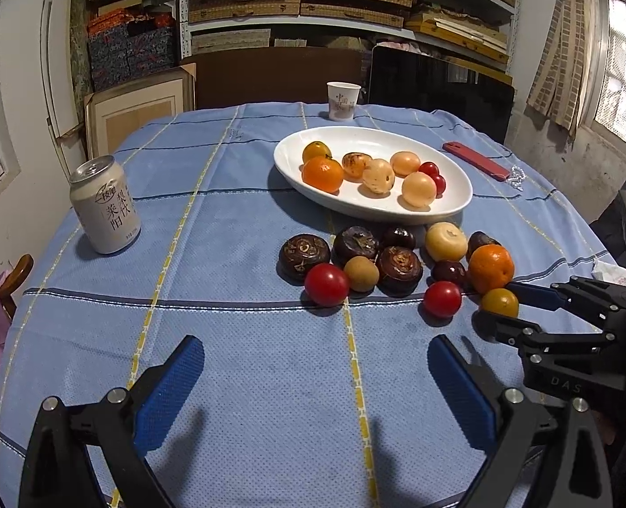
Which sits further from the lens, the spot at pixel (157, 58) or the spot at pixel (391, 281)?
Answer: The spot at pixel (157, 58) is the more distant one.
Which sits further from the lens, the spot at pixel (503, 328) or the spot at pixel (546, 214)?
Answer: The spot at pixel (546, 214) is the more distant one.
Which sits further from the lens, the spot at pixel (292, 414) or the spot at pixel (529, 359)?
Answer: The spot at pixel (292, 414) is the more distant one.
